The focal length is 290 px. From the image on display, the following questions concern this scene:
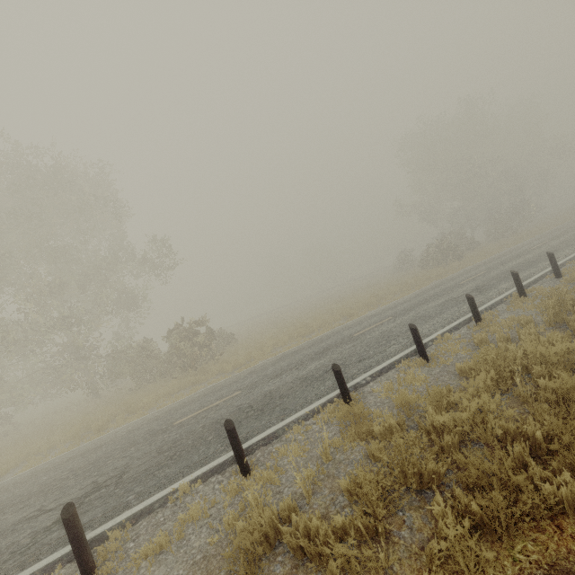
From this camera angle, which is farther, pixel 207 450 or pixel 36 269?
pixel 36 269

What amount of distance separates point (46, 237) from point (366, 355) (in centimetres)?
1997

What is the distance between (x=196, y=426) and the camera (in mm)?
8094

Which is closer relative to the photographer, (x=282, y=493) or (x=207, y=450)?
(x=282, y=493)

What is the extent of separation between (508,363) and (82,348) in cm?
2092

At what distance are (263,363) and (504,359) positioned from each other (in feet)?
32.5

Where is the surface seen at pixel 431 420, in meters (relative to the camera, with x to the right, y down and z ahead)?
(2.28, 2.11, 4.54)

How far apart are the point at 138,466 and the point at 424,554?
253 inches

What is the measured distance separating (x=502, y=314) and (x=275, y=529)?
910 cm

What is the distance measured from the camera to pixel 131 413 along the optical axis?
535 inches

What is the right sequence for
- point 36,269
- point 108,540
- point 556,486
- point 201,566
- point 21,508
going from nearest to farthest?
point 556,486 < point 201,566 < point 108,540 < point 21,508 < point 36,269

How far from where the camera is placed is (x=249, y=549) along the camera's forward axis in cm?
336

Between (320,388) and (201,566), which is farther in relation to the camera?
(320,388)

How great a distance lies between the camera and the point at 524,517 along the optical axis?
2.81 m

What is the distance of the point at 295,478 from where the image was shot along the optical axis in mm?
4797

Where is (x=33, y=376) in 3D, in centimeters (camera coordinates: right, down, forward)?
(-1770, 623, 2005)

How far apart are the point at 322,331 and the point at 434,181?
30.4 meters

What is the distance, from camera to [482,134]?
111ft

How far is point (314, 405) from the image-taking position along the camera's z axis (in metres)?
6.97

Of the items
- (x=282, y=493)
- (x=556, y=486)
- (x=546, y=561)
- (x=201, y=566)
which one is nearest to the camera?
(x=546, y=561)

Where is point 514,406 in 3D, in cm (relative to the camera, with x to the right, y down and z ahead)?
(370, 194, 468)

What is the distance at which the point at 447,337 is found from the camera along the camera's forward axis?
8469mm

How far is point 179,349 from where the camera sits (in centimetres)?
1697
